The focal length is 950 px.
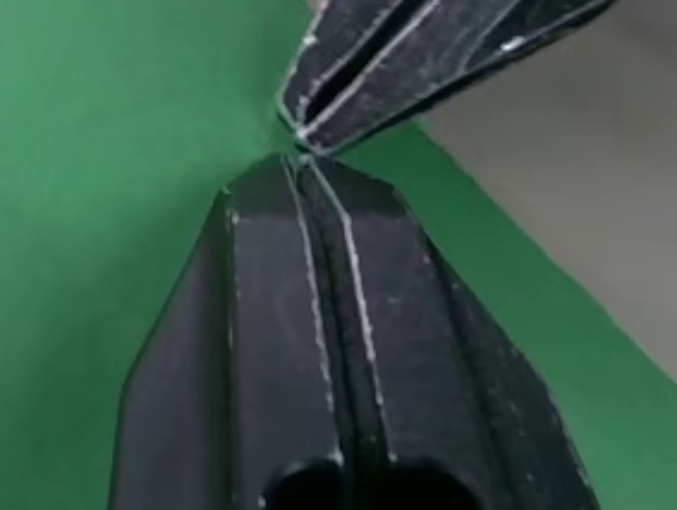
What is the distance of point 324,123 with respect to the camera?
105 mm

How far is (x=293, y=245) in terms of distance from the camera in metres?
0.074

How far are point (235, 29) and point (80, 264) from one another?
3.6 cm

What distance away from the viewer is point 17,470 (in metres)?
0.088

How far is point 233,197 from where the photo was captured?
0.276ft

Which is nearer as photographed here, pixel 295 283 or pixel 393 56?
pixel 295 283

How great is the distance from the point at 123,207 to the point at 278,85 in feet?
0.081

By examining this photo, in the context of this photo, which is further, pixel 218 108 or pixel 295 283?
pixel 218 108

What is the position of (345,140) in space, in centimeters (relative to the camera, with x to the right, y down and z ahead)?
(0.1, -1.3, 10.5)

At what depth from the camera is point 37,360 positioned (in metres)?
0.092

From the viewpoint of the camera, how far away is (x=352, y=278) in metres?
0.071

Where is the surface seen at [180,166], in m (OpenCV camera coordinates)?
(-0.018, -0.010, 0.105)

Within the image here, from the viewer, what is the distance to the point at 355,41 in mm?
103

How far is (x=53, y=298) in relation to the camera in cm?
9.5

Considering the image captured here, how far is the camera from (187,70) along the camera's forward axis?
0.110 m

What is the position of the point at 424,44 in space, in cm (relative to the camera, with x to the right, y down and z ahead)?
(0.9, -2.2, 10.0)

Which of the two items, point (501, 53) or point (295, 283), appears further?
point (501, 53)

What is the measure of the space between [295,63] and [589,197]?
0.042 metres

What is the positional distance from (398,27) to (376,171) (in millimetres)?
18

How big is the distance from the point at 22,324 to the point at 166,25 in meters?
0.041
